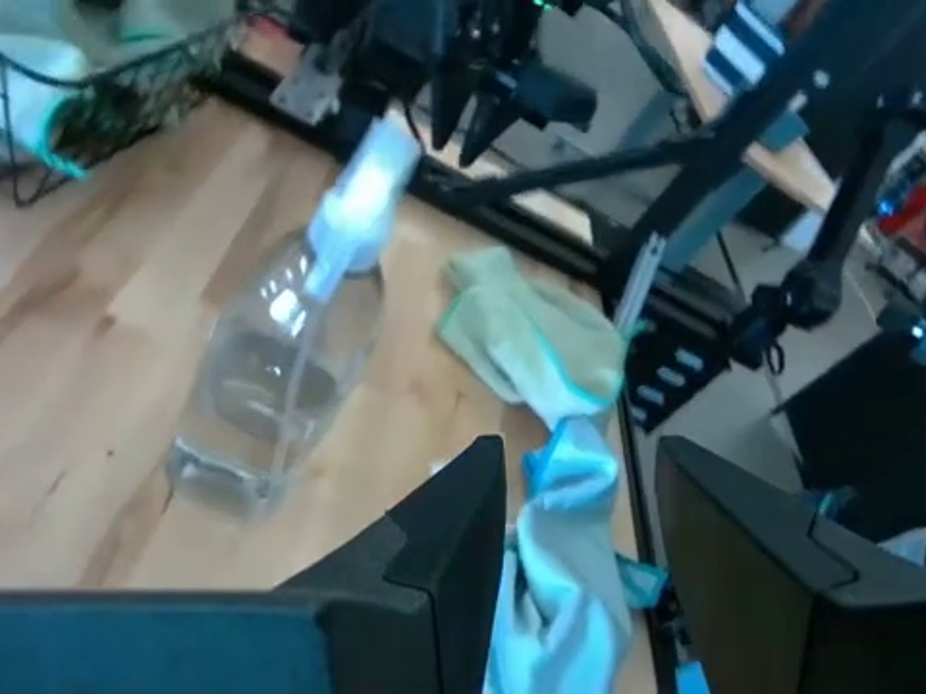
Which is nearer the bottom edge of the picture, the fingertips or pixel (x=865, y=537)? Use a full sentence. Pixel (x=865, y=537) is nearer the bottom of the picture than the fingertips.
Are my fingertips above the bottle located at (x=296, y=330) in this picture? No.
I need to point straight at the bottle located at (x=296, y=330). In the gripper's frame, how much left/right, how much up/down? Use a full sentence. Aligning the claw with the bottle located at (x=296, y=330) in gripper coordinates takes 11.6 centimeters left and 3.2 centimeters down.
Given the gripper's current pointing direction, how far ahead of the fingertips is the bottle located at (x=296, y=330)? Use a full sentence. Counting only the direction the gripper points, the bottle located at (x=296, y=330) is ahead of the jaw tips by 17.4 centimeters.
